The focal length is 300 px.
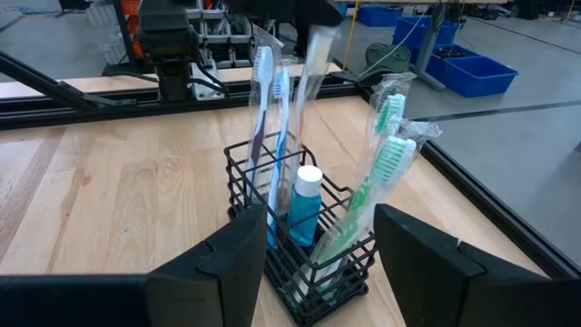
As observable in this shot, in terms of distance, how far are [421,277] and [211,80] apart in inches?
21.49

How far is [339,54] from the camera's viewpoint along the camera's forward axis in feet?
10.199

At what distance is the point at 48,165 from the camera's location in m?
0.394

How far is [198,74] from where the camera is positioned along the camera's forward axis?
55.5 centimetres

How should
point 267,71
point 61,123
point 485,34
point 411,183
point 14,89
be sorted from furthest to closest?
point 485,34, point 14,89, point 61,123, point 411,183, point 267,71

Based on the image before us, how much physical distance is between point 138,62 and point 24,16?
95.18 inches

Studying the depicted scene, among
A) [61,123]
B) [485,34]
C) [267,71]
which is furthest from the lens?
[485,34]

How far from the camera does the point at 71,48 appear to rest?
9.062 feet

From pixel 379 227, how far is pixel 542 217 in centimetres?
197.2

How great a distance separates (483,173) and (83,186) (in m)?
2.052

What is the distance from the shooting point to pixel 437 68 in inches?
110.57

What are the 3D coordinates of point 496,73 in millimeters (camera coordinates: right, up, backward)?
(1932, 866, -2734)

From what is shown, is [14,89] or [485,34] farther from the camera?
[485,34]

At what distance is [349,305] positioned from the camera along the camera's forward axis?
272 millimetres

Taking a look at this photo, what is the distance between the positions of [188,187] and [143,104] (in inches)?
8.33

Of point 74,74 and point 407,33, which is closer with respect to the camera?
point 74,74

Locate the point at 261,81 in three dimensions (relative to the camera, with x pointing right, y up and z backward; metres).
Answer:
(-0.026, 0.072, -0.253)

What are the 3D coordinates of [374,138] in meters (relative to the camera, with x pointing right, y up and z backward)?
(0.059, 0.019, -0.208)

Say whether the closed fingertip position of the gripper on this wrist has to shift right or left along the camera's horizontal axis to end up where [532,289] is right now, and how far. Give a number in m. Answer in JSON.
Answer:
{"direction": "right", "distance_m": 0.026}

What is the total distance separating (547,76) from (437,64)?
1.434 meters

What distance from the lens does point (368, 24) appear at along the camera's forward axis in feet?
12.908

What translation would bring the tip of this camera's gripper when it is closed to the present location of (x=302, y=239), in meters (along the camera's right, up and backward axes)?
(0.000, -0.057, -0.187)

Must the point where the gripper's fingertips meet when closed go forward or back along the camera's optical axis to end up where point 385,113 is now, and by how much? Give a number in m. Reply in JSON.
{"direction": "forward", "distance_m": 0.091}

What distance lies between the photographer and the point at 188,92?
1.710 feet

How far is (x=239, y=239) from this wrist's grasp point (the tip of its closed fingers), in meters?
0.042

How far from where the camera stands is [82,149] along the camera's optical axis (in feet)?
1.397

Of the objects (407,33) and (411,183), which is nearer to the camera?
(411,183)
